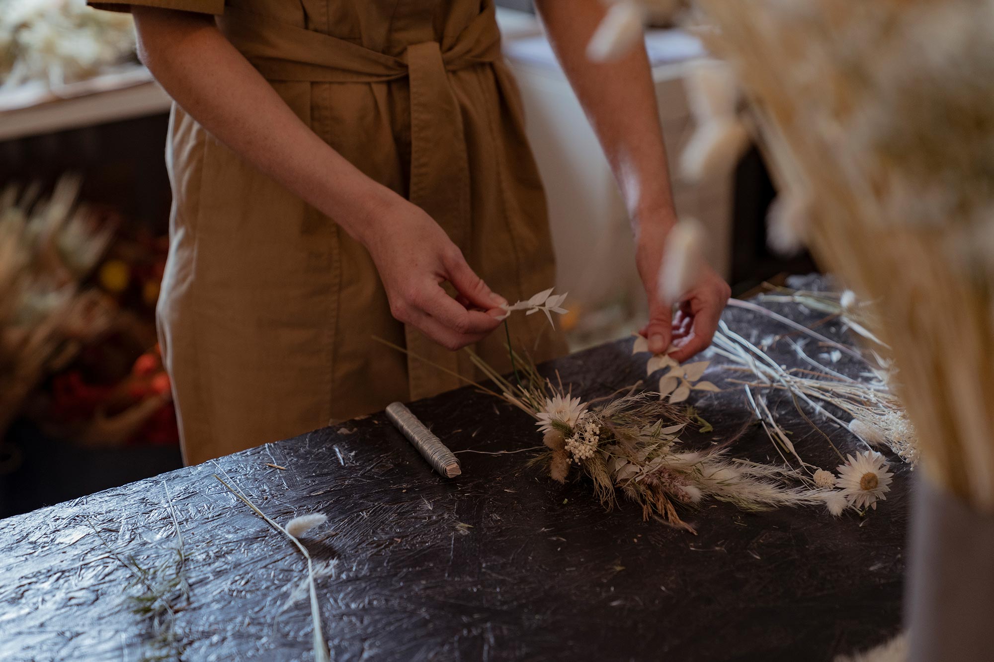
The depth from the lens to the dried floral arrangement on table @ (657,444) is 109.4 cm.
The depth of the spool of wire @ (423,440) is 113.3 cm.
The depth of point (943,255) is 74.7 cm.
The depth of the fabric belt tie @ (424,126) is 133.5 cm.
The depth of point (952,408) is 78.2 cm.
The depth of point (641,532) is 103.6 cm.
